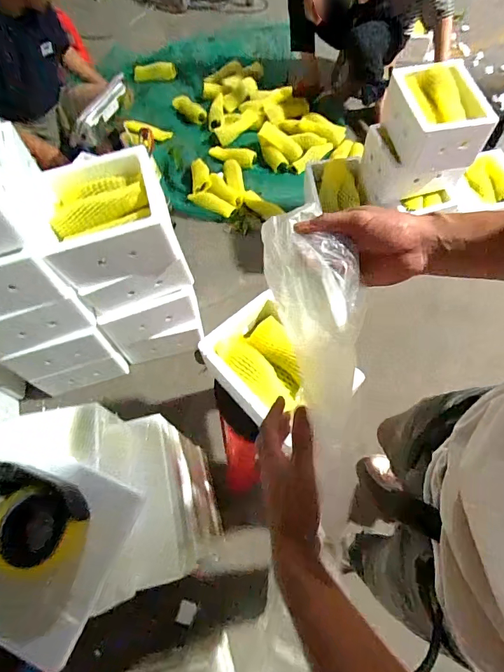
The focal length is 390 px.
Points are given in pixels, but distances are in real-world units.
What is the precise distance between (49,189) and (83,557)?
0.855 m

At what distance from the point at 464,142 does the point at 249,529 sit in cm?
136.1

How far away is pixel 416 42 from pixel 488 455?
2.630 m

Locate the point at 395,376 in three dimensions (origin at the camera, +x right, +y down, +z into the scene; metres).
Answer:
(0.572, 0.161, 1.572)

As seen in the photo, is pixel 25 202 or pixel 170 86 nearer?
pixel 25 202

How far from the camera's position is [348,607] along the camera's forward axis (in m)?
0.333

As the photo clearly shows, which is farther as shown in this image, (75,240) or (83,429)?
(75,240)

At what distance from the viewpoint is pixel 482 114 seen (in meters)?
1.160

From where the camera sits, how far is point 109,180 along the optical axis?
39.95 inches

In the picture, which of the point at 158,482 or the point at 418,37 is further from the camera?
the point at 418,37

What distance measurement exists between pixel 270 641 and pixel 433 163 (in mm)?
1336

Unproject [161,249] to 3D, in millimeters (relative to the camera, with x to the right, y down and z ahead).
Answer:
(-234, -224, 1026)

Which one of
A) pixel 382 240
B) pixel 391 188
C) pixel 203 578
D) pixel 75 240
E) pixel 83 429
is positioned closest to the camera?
pixel 382 240

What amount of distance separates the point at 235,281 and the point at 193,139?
2.919 ft

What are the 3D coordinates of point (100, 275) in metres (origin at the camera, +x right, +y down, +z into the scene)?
(-0.403, -0.162, 1.048)

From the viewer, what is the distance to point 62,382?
141.9cm

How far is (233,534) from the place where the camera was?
121.6 centimetres

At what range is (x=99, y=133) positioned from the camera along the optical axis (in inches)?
50.05

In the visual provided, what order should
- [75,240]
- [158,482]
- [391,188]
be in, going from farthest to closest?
[391,188]
[75,240]
[158,482]

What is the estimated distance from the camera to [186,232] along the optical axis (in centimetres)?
178.6

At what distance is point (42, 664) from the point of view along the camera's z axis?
1.539 ft

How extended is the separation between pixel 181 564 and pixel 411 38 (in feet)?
8.702

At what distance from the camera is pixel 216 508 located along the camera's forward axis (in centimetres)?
119.5
